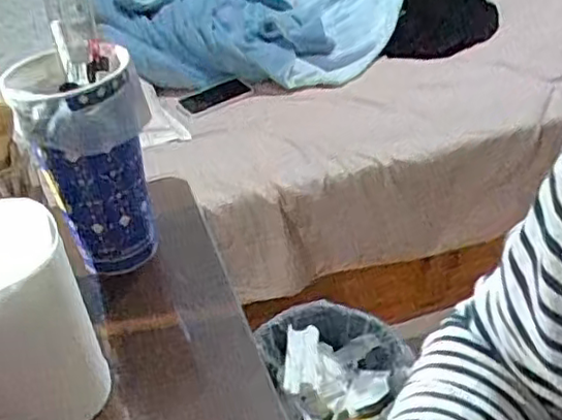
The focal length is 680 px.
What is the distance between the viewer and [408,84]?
146.8 cm

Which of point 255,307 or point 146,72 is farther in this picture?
point 146,72

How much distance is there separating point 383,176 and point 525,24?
0.734 meters

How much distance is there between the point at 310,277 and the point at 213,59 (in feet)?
1.865

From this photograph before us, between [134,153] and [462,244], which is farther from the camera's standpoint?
[462,244]

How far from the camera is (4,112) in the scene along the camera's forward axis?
16.97 inches

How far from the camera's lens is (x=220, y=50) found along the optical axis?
151.1 cm

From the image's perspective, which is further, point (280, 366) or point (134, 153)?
point (280, 366)

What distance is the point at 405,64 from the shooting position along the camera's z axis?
1540mm

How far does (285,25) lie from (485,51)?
46.4cm

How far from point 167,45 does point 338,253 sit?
692 millimetres

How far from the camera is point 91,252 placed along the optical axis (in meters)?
0.518

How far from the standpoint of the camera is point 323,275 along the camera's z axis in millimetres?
1308

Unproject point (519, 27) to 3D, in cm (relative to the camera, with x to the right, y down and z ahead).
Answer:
(58.5, -44.9, 167.6)

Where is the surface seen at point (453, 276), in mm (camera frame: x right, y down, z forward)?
(369, 142, 1475)

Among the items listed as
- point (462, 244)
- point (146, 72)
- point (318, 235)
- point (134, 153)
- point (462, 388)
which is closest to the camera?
point (462, 388)

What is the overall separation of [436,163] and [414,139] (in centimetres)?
7.1

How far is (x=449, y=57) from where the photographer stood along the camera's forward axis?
5.125ft

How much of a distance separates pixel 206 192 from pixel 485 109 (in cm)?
58.3

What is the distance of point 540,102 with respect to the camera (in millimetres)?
1352

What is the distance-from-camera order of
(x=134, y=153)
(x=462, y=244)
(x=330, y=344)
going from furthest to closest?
1. (x=462, y=244)
2. (x=330, y=344)
3. (x=134, y=153)

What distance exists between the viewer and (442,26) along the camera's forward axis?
1649 millimetres

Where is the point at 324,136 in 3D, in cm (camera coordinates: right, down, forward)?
(8.5, -14.2, 131.9)
